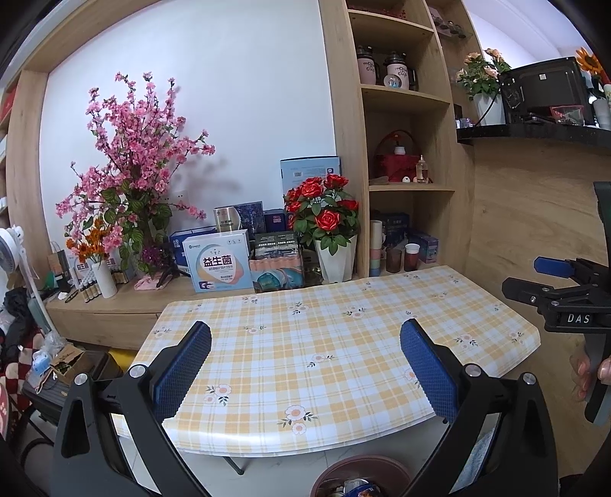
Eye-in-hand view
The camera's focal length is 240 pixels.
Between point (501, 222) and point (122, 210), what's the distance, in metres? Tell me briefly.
Straight-line distance, point (501, 222) to point (122, 210): 1.637m.
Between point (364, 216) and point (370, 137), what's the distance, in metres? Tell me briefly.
Straight-line distance, point (364, 216) to point (370, 137): 0.494m.
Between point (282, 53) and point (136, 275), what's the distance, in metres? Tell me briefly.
Straight-line distance, point (282, 53) to point (136, 275): 1.463m.
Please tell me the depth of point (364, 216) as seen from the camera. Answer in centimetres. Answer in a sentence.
In this image, the depth of point (364, 216) is roughly 81.9cm.
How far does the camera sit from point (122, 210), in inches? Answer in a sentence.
Point (122, 210) sits 33.2in from the camera.
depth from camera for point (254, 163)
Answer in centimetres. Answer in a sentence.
Point (254, 163) appears at a camera distance of 106.2cm.
